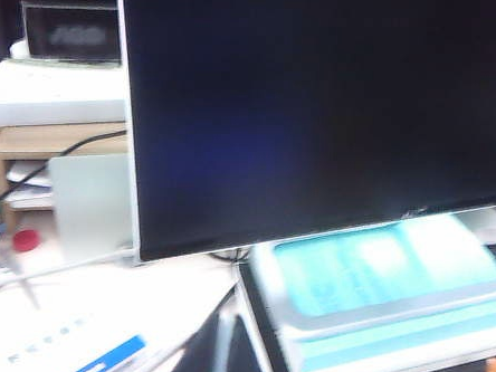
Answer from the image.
<question>Tell me how much farther the gripper must advance to line up with the monitor at (366, 38). A rough figure will do.</question>
<answer>309mm</answer>
<question>What's the sideways correction so the jaws line up with the monitor at (366, 38)? A rough figure will do.</question>
<answer>77mm to the right</answer>
